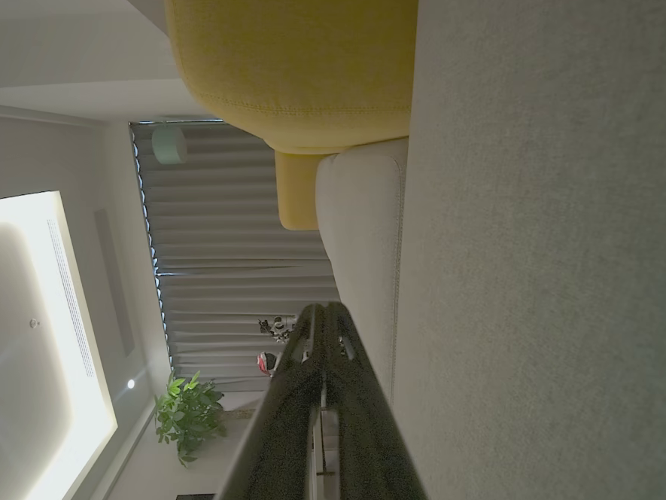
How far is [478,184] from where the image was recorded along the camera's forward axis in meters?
0.235

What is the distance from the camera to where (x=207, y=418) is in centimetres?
344.6

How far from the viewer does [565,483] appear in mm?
159

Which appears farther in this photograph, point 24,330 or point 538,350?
point 24,330

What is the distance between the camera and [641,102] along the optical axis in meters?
0.130

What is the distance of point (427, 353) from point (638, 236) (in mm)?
213

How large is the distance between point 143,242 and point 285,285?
154.0 cm

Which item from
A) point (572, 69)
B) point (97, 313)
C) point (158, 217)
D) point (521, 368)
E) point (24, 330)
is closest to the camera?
point (572, 69)

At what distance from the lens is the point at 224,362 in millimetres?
4194

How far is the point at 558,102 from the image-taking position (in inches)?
6.66

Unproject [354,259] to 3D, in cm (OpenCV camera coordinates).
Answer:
(5.0, 2.3, 86.0)

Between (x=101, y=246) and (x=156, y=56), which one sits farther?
(x=101, y=246)

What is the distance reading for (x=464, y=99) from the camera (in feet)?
0.846

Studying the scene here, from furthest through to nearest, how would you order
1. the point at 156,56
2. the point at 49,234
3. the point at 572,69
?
the point at 49,234 → the point at 156,56 → the point at 572,69

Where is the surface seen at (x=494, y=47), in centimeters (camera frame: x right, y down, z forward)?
(9.1, -11.4, 22.1)

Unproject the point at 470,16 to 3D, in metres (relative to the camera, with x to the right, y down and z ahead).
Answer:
(0.088, -0.149, 0.251)

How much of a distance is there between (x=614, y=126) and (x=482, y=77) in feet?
0.360

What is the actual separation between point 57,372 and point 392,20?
337.7cm

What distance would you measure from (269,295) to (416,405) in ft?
12.429

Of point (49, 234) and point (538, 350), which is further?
point (49, 234)

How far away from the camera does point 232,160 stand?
3.708m

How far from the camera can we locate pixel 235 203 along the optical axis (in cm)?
380.6

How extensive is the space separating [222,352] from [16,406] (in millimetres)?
2070
